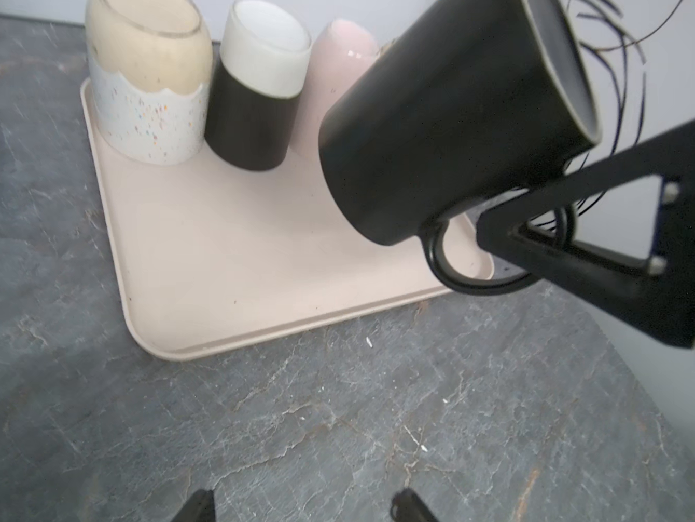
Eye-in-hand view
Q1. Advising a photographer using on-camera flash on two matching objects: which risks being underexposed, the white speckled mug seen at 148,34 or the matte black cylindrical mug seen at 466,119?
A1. the white speckled mug

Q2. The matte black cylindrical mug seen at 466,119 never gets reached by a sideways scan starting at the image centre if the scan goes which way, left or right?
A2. left

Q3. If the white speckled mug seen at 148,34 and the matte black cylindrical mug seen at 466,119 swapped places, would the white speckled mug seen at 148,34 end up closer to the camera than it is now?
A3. yes

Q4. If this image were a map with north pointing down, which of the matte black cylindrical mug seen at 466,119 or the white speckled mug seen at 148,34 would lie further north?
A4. the matte black cylindrical mug

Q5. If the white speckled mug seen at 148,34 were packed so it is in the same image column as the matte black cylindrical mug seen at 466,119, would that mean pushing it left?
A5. no

